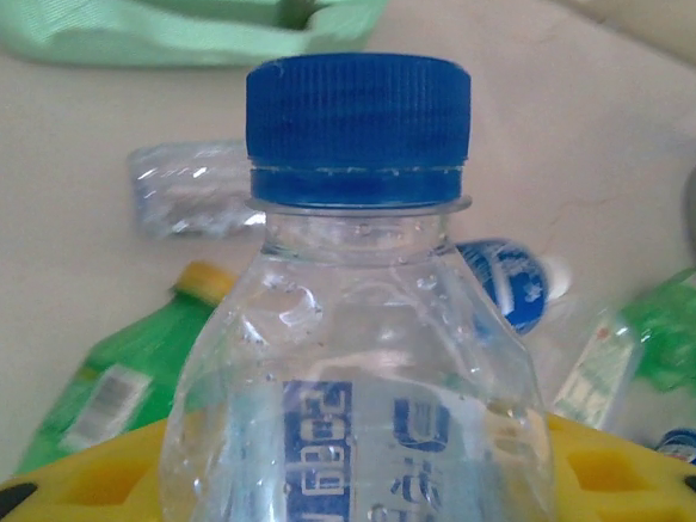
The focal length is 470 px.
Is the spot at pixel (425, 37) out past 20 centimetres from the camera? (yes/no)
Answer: Yes
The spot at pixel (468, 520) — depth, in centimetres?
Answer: About 5.5 centimetres
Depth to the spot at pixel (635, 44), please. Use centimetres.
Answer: About 50.6 centimetres
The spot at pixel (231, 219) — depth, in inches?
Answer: About 9.3 inches
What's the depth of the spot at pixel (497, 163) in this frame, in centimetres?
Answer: About 37.5 centimetres
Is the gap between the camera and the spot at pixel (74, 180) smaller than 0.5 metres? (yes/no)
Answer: Yes
